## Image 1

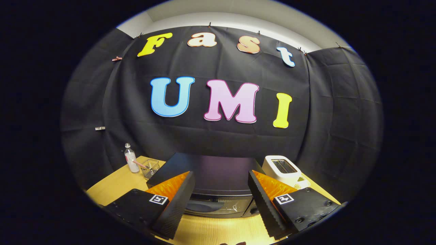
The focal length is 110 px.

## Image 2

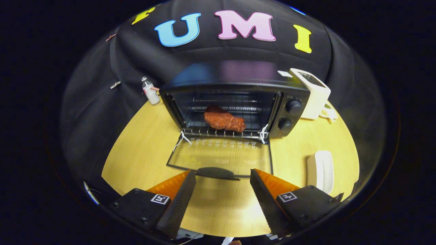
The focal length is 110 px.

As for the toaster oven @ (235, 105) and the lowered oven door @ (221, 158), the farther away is the toaster oven.
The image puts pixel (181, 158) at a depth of 0.311m.
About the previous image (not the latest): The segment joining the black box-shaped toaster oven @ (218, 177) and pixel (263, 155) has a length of 0.641m.
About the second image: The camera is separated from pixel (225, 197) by 0.220m.
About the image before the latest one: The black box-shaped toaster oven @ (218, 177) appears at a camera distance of 0.287m.
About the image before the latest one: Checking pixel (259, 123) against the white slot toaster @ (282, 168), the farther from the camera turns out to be pixel (259, 123).
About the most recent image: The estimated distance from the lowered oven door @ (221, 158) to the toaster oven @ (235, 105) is 0.204m.
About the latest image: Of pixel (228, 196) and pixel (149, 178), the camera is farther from pixel (149, 178).
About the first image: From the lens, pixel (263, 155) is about 0.822m away.
